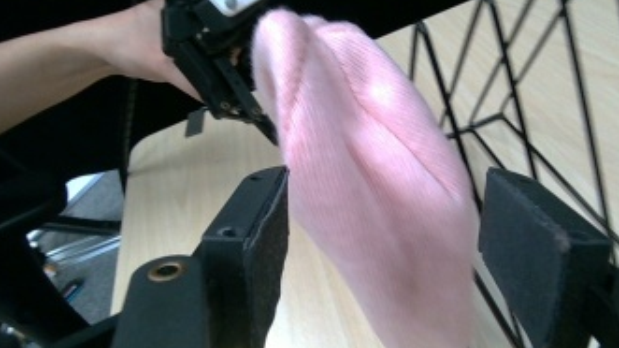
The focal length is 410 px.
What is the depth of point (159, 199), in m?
0.419
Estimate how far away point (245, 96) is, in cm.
27.9
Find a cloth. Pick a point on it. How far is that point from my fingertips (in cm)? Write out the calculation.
Where the fingertips would meet: pixel (377, 190), depth ≈ 11.2 cm
Cloth: pixel (380, 195), depth ≈ 15.4 cm
Forward = object depth - fingertip depth = 15.4 - 11.2 = 4.2 cm
Right of the fingertips ≈ 0.4 cm
Down from the fingertips ≈ 0.5 cm
Straight-line distance = √(forward² + right² + down²) = √(4.2² + 0.4² + 0.5²) = 4.2 cm
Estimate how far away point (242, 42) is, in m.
0.282
